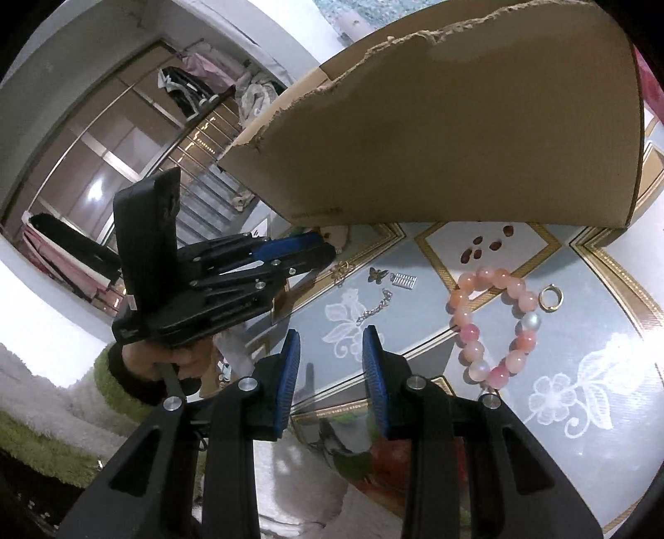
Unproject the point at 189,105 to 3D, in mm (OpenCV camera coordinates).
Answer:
(-1304, -1575, 1721)

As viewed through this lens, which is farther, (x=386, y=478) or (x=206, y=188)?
(x=206, y=188)

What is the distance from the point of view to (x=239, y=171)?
8.05 inches

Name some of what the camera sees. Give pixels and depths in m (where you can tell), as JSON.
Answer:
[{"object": "gold ring", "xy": [550, 297]}, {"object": "box", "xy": [457, 145], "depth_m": 0.092}, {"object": "silver chain", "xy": [379, 309]}, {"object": "small tag", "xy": [405, 281], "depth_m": 0.148}, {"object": "pink bracelet", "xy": [492, 321]}, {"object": "butterfly charm", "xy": [379, 275], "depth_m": 0.165}]

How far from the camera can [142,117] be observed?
5.726 feet

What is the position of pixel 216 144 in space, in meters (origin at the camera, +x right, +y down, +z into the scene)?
(-1.160, -1.345, 2.208)

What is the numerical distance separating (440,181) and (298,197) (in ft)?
0.404

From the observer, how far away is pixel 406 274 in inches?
5.90

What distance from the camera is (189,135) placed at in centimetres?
201.7

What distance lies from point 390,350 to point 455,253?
6.6cm

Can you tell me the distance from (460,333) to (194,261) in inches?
7.47

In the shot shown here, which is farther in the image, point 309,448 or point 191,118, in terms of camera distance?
point 191,118

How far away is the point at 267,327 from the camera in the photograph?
21.7cm

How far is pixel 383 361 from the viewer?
0.090m

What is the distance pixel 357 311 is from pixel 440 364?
0.217 ft

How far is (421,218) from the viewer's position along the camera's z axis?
15.8cm

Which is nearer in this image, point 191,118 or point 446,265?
point 446,265

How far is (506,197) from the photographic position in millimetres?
102
